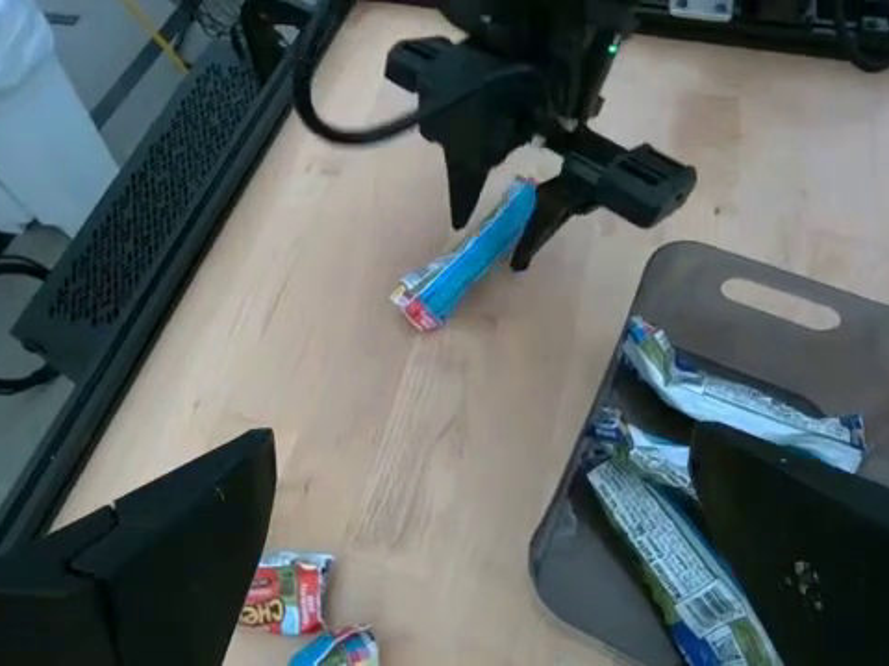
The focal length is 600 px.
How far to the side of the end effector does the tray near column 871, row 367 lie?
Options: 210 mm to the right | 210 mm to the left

210 mm to the right

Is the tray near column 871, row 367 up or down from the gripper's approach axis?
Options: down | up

down

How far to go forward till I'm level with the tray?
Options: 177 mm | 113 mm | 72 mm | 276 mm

177 mm

